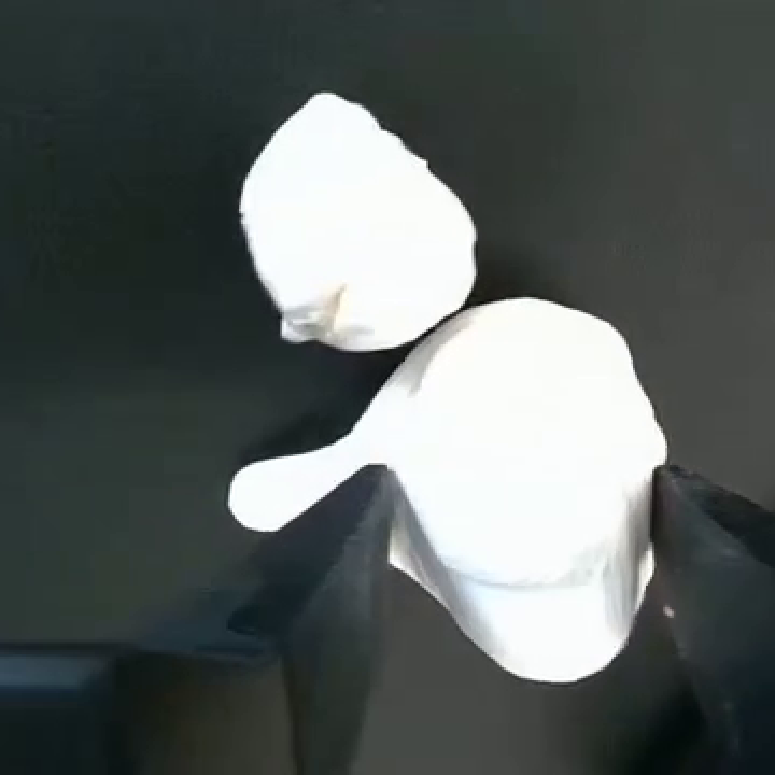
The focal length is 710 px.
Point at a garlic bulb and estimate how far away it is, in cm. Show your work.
Location: (356, 222)
Edge pixels: (264, 149), (425, 329)
Size in pixels = sqrt((425 - 264)^2 + (329 - 149)^2) = 241 px
True size ≈ 3.3 cm
Distance from the camera = focal length * true size / size in pixels = 710 * 3.3 / 241 = 9.7 cm
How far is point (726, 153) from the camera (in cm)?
11.9
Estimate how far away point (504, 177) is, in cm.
11.2
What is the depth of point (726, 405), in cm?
15.1
